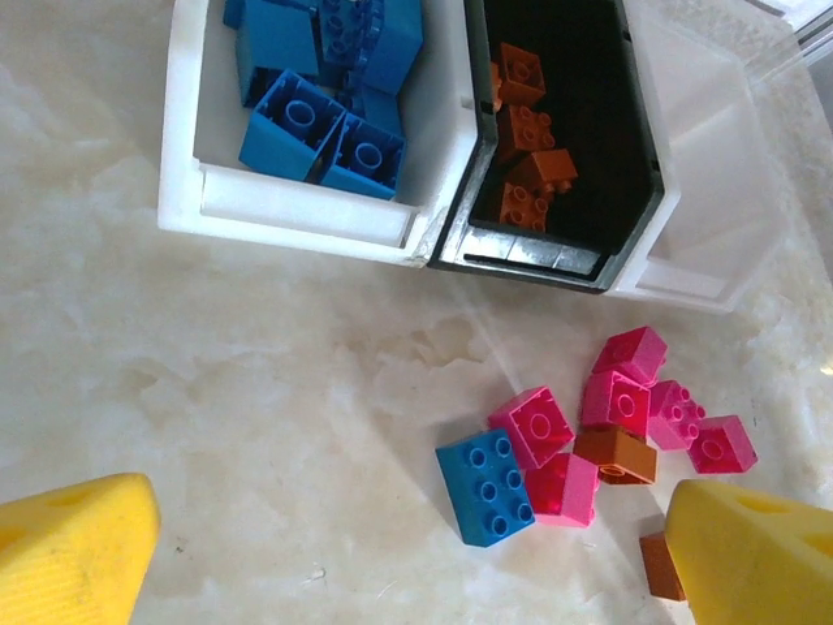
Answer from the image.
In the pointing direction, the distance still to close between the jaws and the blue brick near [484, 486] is 11.2cm.
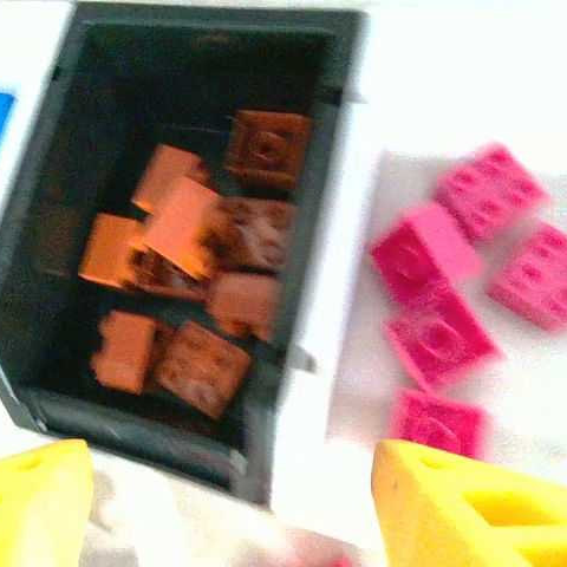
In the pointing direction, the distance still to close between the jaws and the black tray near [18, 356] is 8.8cm.
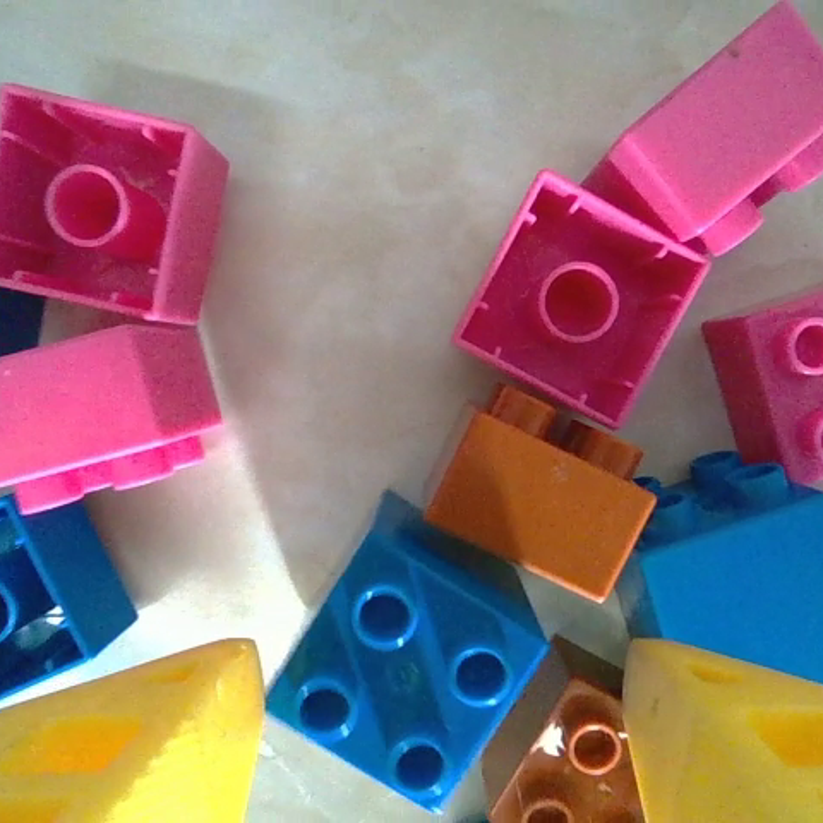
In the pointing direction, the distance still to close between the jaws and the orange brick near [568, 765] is 1.4cm.
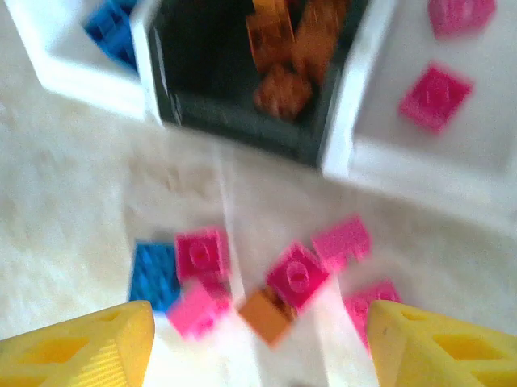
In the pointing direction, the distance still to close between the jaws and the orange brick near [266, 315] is 6.9cm.
